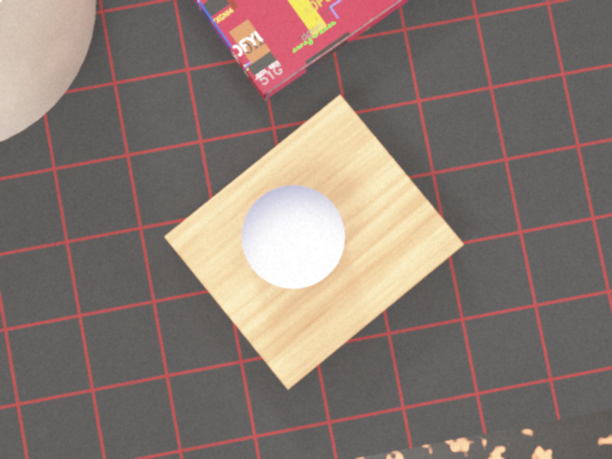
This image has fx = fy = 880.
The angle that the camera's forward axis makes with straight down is 4°.
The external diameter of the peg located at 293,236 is 2 inches.
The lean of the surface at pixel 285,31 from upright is 90°.
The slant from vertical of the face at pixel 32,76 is 5°.
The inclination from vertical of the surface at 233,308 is 90°.
